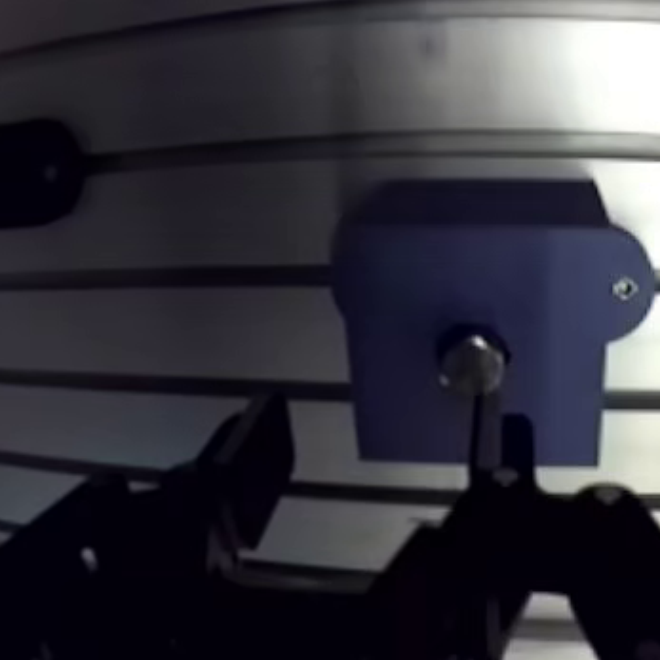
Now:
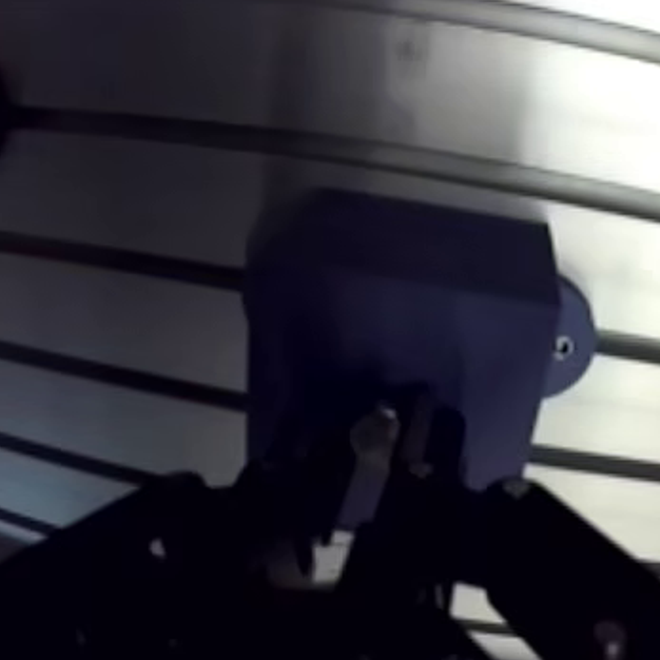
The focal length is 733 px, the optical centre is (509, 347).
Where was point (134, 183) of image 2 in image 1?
[208, 205]
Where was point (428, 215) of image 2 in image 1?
[475, 185]
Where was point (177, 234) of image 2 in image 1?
[253, 245]
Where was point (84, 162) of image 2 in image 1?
[160, 194]
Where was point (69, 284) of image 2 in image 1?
[158, 308]
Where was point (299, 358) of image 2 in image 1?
[377, 307]
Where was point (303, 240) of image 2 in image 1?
[367, 210]
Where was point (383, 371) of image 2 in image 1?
[452, 307]
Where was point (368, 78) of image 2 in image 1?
[403, 78]
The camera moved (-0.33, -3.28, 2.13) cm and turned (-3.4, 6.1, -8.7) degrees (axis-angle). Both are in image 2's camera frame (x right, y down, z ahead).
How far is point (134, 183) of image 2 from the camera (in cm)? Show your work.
Match in image 1: (208, 205)
Lens distortion: too large to triangulate
Depth ≈ 22.4 cm
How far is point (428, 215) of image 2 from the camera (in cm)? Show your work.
Match in image 1: (475, 185)
Lens distortion: small
Without the rotation = (475, 185) rotated by (3.4, -6.1, 8.7) degrees = (424, 128)
Parallax in y = 128 - 215 = -87 px
Pixels from centre = 128 - 347 = -219 px
Depth = (focal length * move down - pixels from centre * move ahead) / parallax = (733 * (-3.28) - (-219) * 2.13) / (-87) = (-2404.24 - (-466.47)) / (-87) = -1937.77 / (-87) = 22.3 cm
